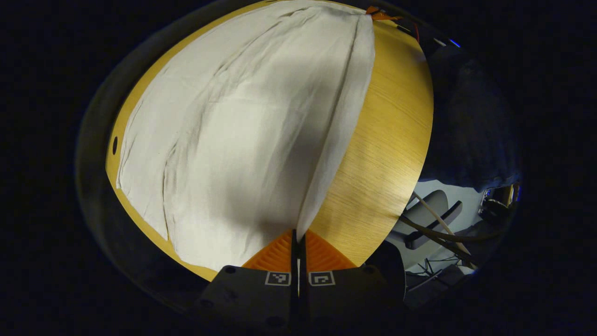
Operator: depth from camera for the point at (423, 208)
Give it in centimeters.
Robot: 47.2 centimeters
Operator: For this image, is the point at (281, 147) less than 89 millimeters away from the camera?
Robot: no
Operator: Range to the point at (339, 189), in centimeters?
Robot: 14.9 centimeters
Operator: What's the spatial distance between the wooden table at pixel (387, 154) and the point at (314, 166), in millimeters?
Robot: 85 millimeters
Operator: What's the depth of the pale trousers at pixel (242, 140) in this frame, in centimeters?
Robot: 14.5 centimeters
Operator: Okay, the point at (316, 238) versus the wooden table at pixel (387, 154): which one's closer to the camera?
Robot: the point at (316, 238)
